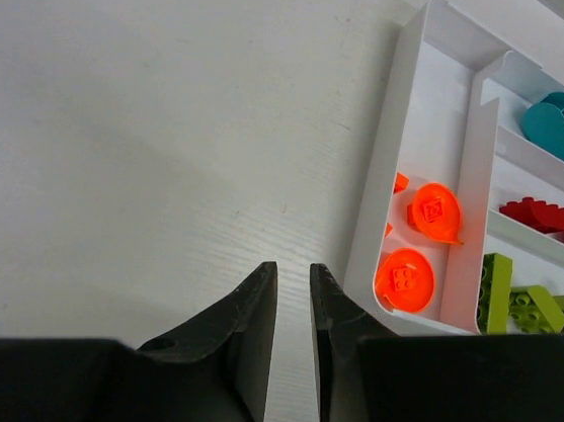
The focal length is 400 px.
Operator: Which border of the image, right or left, is nearer to the white tray @ 461,90? Format: JSON
Robot: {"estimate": "right"}
Operator: Which way should a virtual pan shift the view, left or right, so that the white tray @ 461,90 drifts toward the edge? Format: JSON
Robot: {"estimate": "left"}
